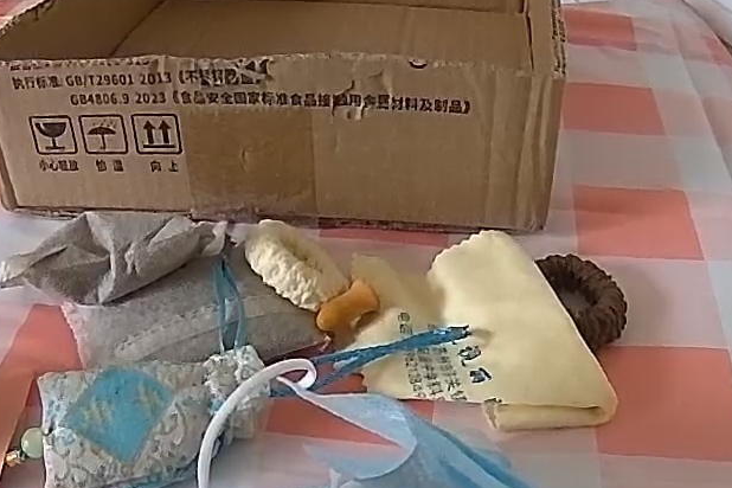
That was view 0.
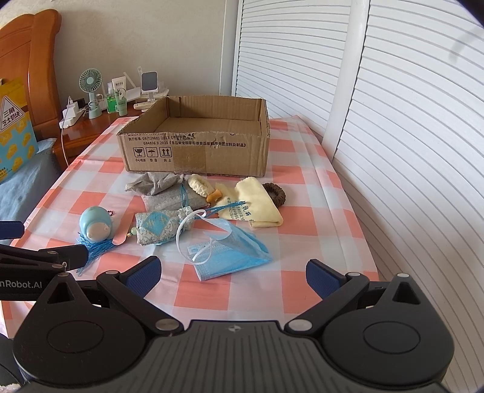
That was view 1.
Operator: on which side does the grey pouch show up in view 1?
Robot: left
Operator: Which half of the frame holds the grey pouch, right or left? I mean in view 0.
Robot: left
